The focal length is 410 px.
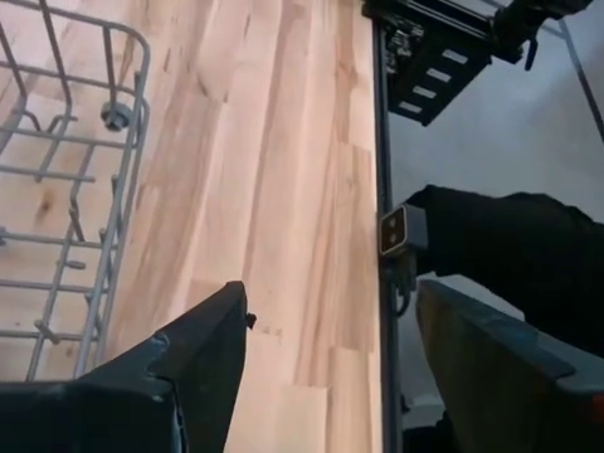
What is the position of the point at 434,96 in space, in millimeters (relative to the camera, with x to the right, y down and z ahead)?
(250, -245, 773)

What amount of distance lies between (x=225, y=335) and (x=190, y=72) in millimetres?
433

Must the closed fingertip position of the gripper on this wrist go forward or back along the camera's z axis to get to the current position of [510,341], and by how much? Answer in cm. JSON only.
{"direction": "back", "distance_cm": 3.8}

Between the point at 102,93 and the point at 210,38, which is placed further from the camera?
the point at 210,38

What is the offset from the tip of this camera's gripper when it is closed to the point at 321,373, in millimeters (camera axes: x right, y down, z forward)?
(8, 106, 241)

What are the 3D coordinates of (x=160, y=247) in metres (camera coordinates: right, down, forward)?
(-0.122, 0.018, 0.348)

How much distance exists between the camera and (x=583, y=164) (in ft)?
6.74

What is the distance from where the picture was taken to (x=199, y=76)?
457 millimetres

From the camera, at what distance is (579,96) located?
2404 mm

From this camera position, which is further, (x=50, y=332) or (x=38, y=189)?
(x=38, y=189)

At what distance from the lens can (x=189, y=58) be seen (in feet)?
1.52

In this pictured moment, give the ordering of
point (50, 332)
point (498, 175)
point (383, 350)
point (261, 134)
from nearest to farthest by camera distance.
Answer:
point (50, 332)
point (383, 350)
point (261, 134)
point (498, 175)

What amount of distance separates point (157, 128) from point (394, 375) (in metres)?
0.33

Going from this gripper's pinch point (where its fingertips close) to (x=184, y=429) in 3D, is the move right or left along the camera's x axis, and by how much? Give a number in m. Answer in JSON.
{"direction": "left", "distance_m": 0.027}

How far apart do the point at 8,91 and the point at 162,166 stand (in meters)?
0.15

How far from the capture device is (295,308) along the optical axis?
1.208 ft

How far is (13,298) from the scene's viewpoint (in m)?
0.29

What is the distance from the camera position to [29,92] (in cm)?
37.2

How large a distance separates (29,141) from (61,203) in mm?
68

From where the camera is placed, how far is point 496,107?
199.7 centimetres

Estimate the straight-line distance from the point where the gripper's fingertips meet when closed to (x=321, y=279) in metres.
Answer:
0.28

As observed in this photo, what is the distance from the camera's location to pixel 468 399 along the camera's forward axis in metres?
0.08

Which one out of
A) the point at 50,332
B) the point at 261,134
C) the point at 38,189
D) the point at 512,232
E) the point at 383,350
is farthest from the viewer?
the point at 512,232

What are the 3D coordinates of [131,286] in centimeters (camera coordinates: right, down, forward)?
(-13.7, 4.8, 32.4)

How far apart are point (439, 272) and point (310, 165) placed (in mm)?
351

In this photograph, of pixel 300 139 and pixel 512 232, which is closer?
pixel 300 139

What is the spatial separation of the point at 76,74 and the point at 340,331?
359mm
